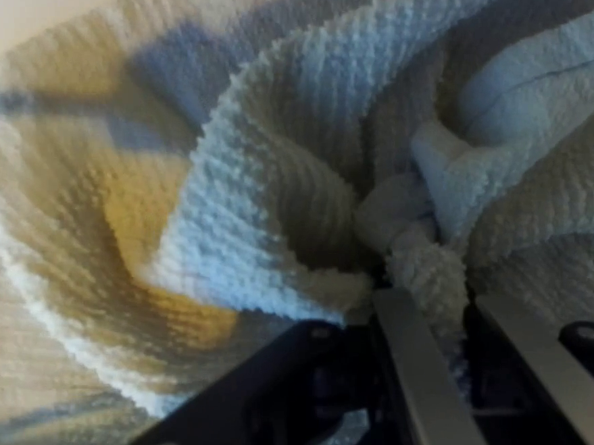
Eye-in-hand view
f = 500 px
Prompt: Compute the depth of pixel (206, 96) in camera coordinates. Answer in m.
Response: The camera sees pixel (206, 96) at a depth of 0.155 meters.

Prompt: At what distance from the camera does pixel (551, 337) appear in m?
Response: Looking through the camera, pixel (551, 337) is about 0.096 meters away.

Prompt: How far from pixel (130, 252) is pixel (164, 167) in m?
Response: The estimated distance from pixel (130, 252) to pixel (164, 167) is 0.027 meters.

Prompt: Judging from the image, how far is pixel (206, 96) from pixel (290, 119) in m?
Response: In the real scene, pixel (206, 96) and pixel (290, 119) are separated by 0.032 meters, point to point.

Prompt: I'd like to know how much farther pixel (130, 252) is than pixel (511, 214) from where the camera is. Answer in m.
Response: Relative to the camera, pixel (130, 252) is deeper than pixel (511, 214) by 0.024 meters.

Prompt: camera to pixel (164, 167) distance pls
Answer in m.
Response: From the look of it, pixel (164, 167) is 0.153 meters from the camera.

Prompt: What depth would a depth sensor at the camera report for pixel (396, 208) in m?
Response: The photo places pixel (396, 208) at a depth of 0.134 meters.

